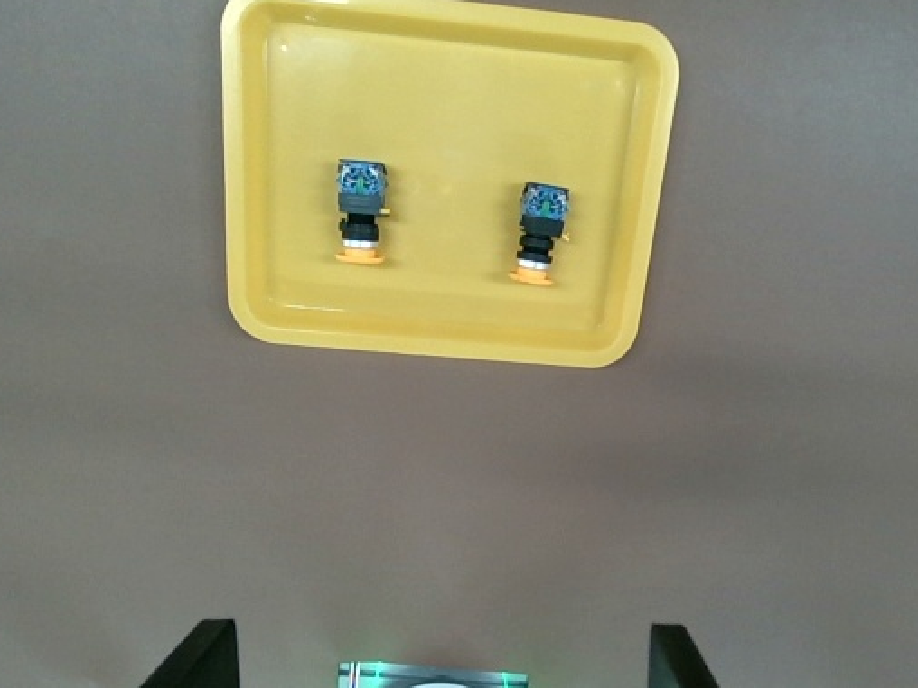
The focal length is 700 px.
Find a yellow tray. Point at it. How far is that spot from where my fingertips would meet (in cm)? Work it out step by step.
Where the fingertips would meet: at (451, 641), depth ~ 16.4 cm
Yellow tray: at (440, 336), depth ~ 58.1 cm
Ahead = object depth - fingertip depth = 58.1 - 16.4 = 41.7 cm
Right of the fingertips ~ -3.7 cm
Down from the fingertips ~ -10.2 cm
Straight-line distance = sqrt(ahead**2 + right**2 + down**2) = sqrt(41.7**2 + (-3.7)**2 + (-10.2)**2) = 43.1 cm
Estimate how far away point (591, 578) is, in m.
0.692
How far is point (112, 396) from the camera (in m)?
0.605
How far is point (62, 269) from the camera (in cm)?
56.7
